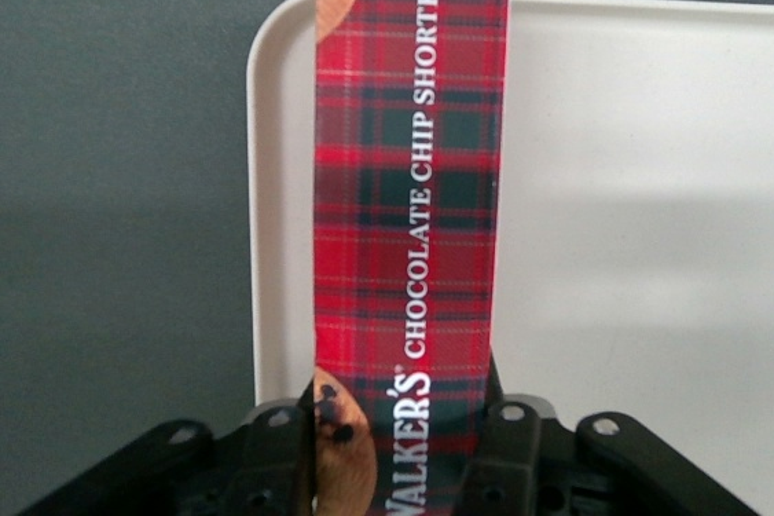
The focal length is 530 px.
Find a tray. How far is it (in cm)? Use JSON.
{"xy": [686, 242], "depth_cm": 22.1}
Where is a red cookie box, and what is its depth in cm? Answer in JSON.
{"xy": [411, 131], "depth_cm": 11.2}
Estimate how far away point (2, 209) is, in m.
0.207
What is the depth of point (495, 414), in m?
0.115
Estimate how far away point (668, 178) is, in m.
0.216
